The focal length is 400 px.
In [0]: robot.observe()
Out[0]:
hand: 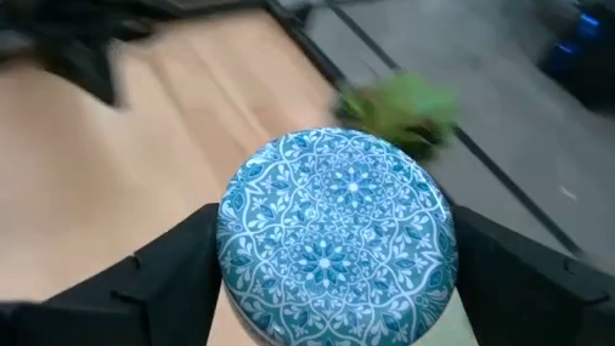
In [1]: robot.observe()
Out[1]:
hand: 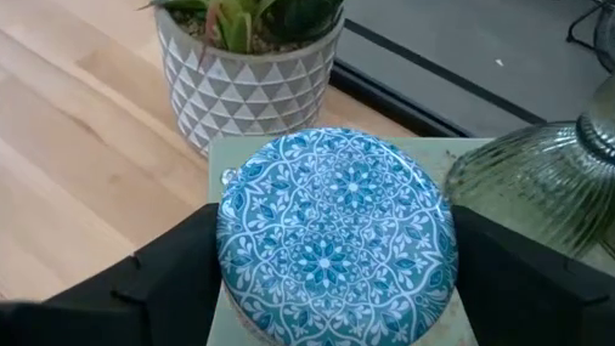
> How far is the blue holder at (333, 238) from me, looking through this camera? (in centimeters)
9.4 centimetres
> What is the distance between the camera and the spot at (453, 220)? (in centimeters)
10.0 centimetres
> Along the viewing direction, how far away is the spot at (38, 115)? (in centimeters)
33.2 centimetres
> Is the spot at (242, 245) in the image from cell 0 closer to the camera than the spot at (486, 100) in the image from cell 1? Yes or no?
yes
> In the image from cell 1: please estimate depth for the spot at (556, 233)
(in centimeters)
15.6 centimetres
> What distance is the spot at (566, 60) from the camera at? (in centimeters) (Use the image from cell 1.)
201.1 centimetres
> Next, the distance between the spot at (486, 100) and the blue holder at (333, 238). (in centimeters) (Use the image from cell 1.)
184.3 centimetres
